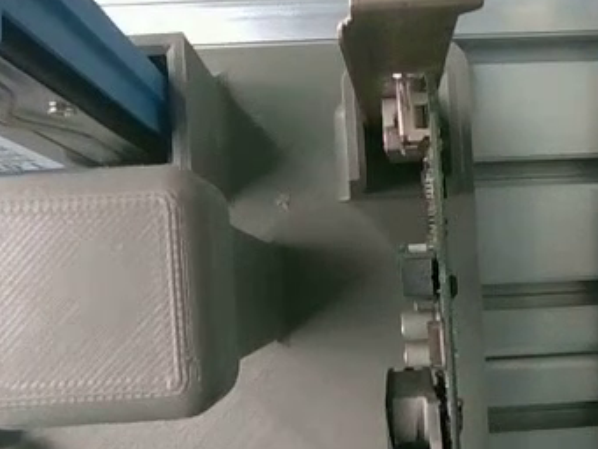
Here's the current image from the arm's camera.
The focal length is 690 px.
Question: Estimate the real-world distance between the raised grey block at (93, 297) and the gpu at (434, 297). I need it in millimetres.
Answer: 81 millimetres

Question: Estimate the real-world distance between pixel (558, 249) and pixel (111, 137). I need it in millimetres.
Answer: 138 millimetres

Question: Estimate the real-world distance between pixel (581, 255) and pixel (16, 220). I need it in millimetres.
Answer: 181 millimetres

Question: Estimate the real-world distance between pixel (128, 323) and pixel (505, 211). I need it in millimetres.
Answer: 165 millimetres

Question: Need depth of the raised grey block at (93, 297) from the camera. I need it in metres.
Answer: 0.079 metres

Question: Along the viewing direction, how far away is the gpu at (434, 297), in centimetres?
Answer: 14.2 centimetres

